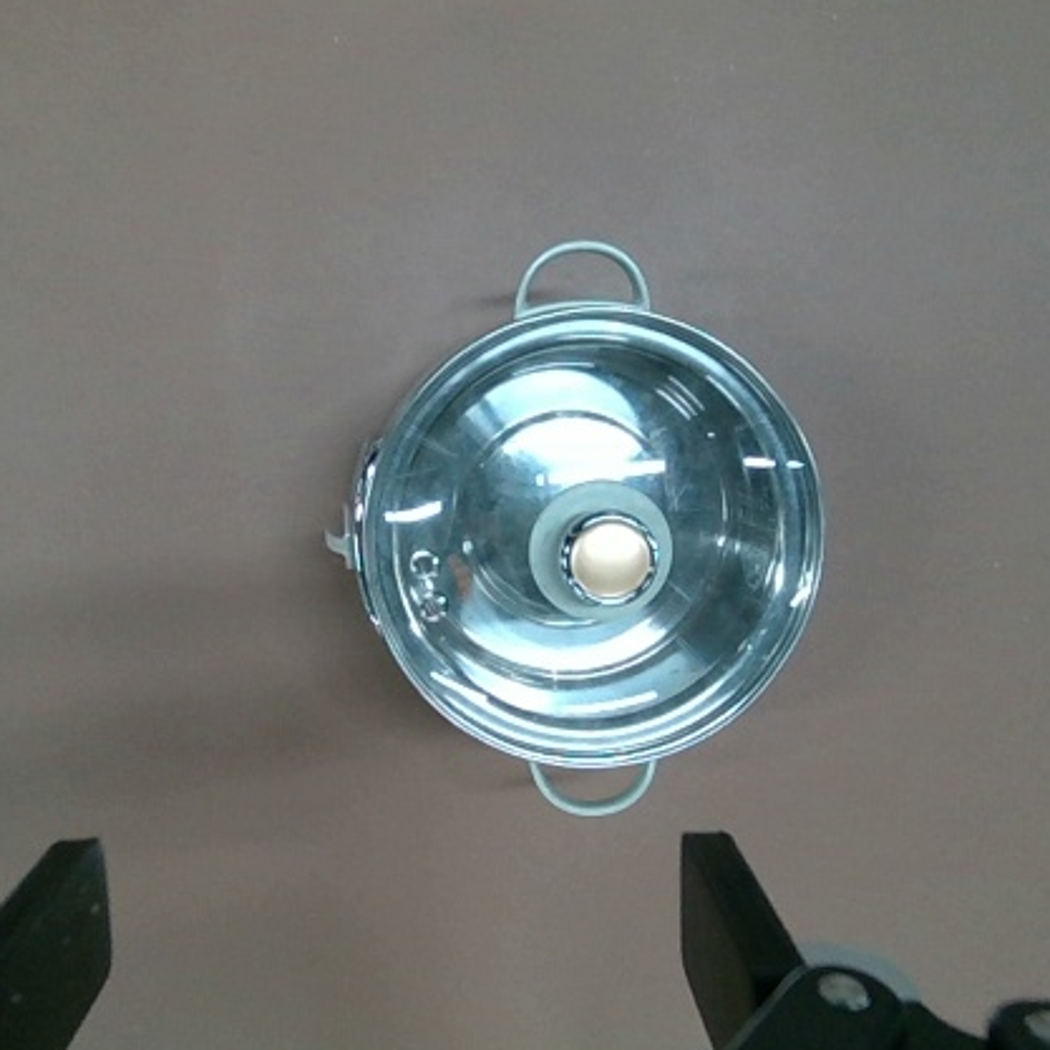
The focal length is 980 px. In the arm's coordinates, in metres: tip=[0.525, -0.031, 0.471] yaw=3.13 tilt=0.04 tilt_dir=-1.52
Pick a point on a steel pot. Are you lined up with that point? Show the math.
Steel pot: at (580, 537)
Spot straight below the gripper: (437, 544)
Offset right in the image: about 0.070 m
Offset up in the image: about 0.018 m
Image right, in the arm's axes = (cos(yaw), sin(yaw)) = (cos(3.13), sin(3.13)) = (-1.000, 0.012)
Image up, in the arm's axes = (-sin(yaw), cos(yaw)) = (-0.012, -1.000)
Move = offset right * image right + offset up * image up = 0.070 * (-1.000, 0.012) + 0.018 * (-0.012, -1.000) = (-0.070, -0.017) m
New position = tip + move = (0.525, -0.031) + (-0.070, -0.017) = (0.455, -0.048) m
Length of the move = sqrt((-0.070)^2 + (-0.017)^2) = 0.072 m
Lined up (within 0.02 m)? 0.072 >= 0.02, so no
